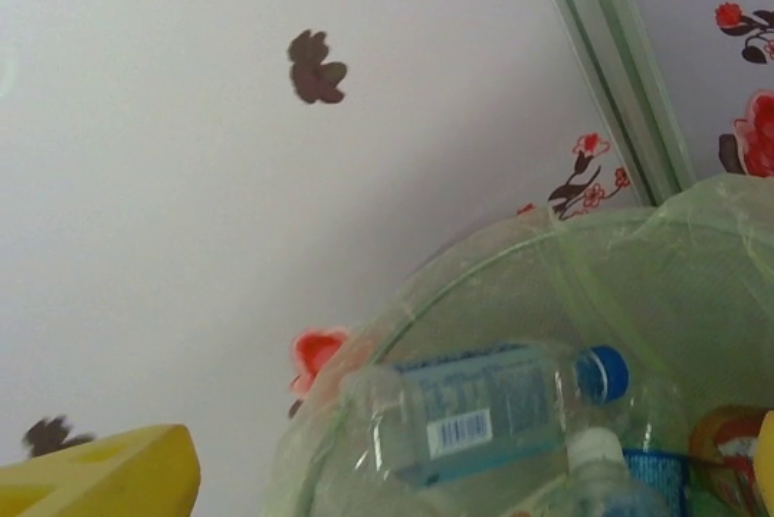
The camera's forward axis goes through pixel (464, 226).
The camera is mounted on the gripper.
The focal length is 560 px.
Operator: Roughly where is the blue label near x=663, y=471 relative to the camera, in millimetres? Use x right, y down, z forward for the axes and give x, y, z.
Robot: (111, 135, 308)
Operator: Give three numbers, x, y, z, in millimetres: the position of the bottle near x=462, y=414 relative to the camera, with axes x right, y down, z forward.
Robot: (-1, 87, 259)
